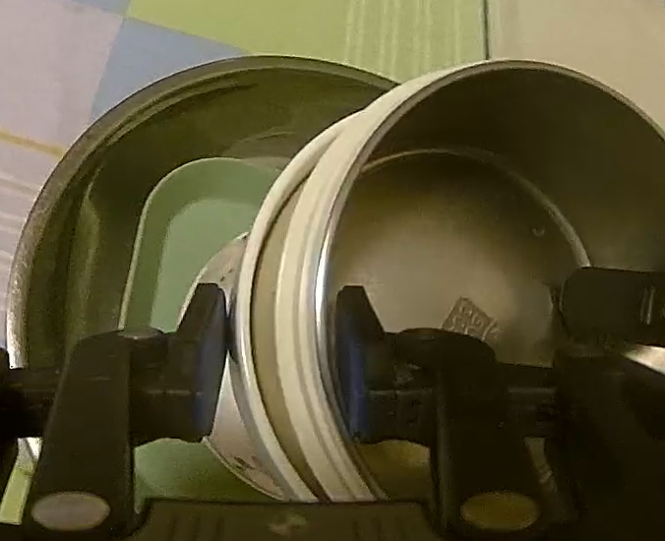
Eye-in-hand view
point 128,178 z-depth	25 centimeters
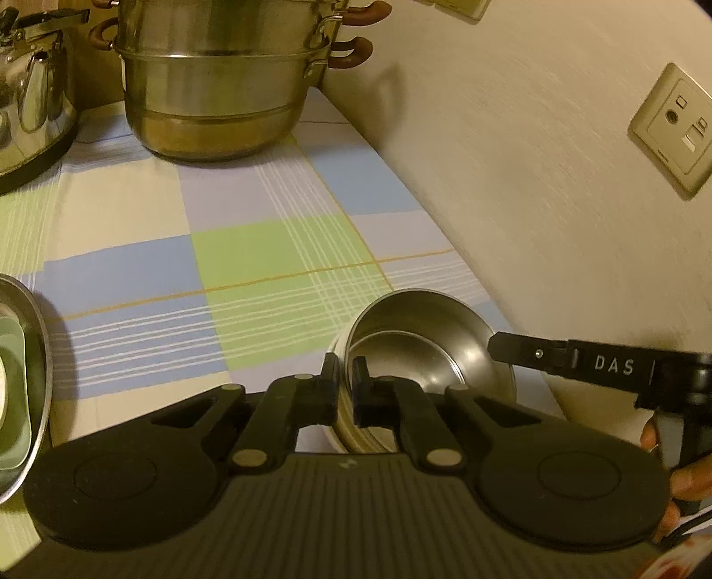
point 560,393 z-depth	31 centimeters
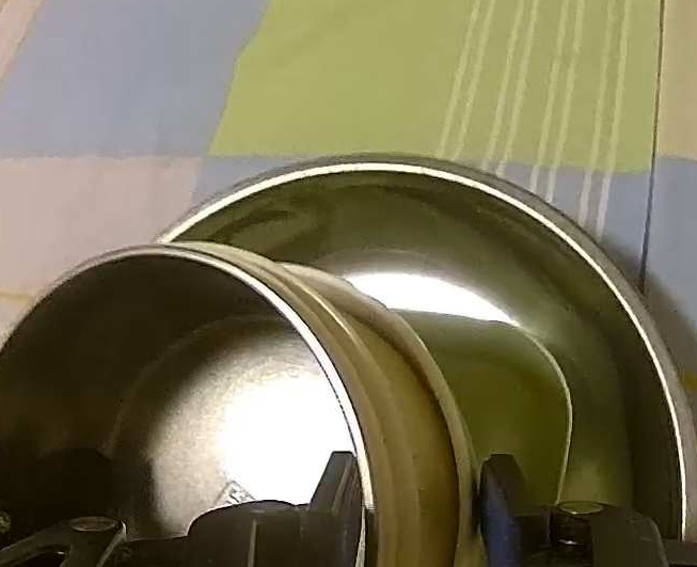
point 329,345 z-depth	13 centimeters
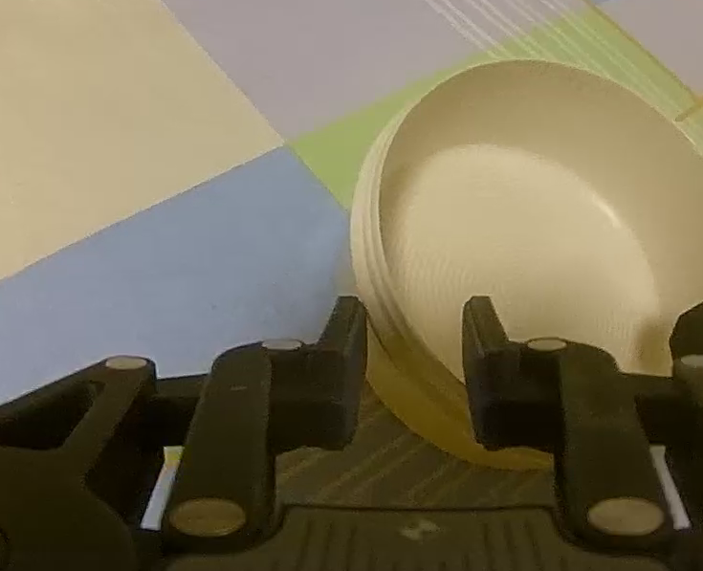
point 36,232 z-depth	21 centimeters
